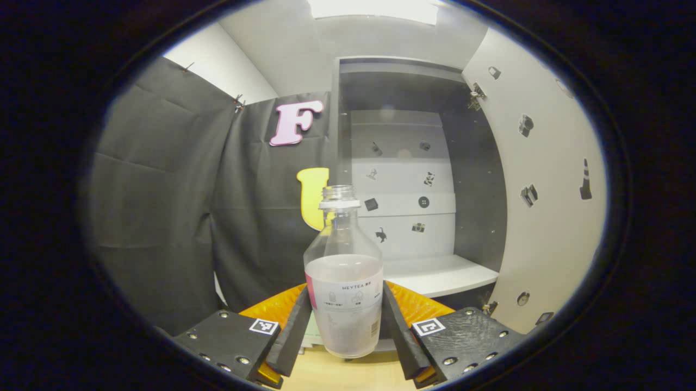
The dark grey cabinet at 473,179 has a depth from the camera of 418 mm.
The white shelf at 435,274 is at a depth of 368 mm.
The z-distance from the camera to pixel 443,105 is 491 mm.
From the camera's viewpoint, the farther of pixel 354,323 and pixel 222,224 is pixel 222,224.
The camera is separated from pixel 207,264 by 635 mm.
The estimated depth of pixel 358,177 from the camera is 603 mm.
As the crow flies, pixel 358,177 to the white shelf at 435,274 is 431 mm.
